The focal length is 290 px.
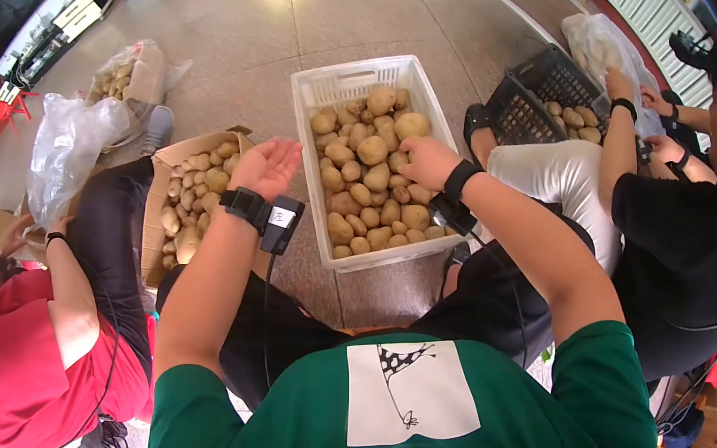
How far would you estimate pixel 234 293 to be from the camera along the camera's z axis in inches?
12.41

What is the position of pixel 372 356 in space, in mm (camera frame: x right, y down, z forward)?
(17, 145, 294)

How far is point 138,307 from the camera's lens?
0.476 meters

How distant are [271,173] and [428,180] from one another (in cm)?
22.1

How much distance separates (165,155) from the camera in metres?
0.679

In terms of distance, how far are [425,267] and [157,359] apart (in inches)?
26.90

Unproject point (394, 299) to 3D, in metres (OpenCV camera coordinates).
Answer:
(0.100, 0.201, 0.758)

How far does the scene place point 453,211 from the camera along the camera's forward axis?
368 millimetres

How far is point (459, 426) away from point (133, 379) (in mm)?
588

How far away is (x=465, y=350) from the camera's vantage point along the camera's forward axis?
0.910ft

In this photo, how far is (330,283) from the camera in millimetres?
770

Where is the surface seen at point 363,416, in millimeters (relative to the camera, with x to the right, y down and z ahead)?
(7, 170, 214)

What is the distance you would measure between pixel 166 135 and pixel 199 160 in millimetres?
228

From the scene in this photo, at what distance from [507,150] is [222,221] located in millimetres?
608

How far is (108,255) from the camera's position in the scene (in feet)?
1.378

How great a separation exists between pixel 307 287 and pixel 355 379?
1.733ft

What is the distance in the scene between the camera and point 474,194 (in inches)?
13.34

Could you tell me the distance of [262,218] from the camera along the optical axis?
331 mm
